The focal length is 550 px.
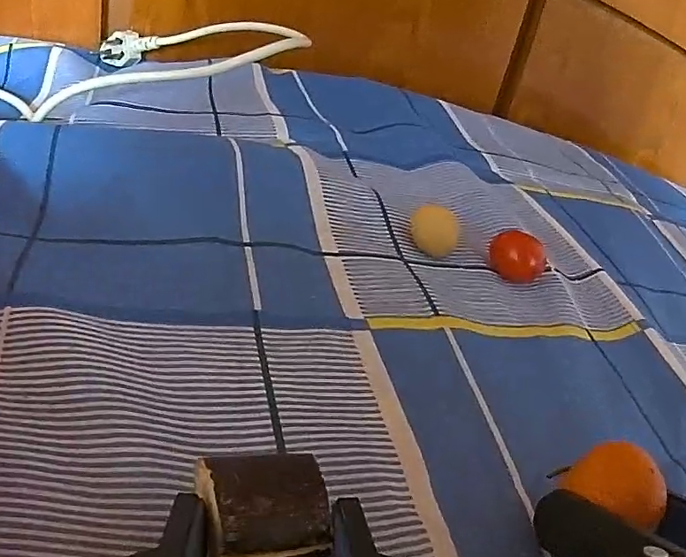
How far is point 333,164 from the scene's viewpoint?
0.322 m

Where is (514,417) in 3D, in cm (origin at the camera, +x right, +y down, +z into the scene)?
(6.6, 5.0, 19.4)

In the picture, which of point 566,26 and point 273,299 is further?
point 566,26

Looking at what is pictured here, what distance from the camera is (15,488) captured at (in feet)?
0.383

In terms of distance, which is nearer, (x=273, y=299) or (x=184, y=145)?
(x=273, y=299)

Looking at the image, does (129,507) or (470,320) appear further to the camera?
(470,320)

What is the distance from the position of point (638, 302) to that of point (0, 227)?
1.152 feet

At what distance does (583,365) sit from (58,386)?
0.217m

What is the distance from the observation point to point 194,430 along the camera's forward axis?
0.498ft

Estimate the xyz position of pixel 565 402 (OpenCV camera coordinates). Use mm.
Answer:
(94, 48, 209)

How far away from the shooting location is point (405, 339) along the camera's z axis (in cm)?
21.5

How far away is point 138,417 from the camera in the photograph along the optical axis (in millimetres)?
149

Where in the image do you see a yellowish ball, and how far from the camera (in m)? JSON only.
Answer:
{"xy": [434, 230], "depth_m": 0.269}

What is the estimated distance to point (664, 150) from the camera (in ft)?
2.092

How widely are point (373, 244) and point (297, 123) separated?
137 mm

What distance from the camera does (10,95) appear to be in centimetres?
32.4

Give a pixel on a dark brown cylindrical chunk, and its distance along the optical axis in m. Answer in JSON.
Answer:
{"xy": [269, 504], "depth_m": 0.105}

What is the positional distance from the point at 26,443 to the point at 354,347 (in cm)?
12.1

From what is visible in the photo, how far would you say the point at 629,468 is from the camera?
0.143m

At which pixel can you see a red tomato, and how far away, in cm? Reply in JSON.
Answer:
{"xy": [515, 253], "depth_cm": 27.1}
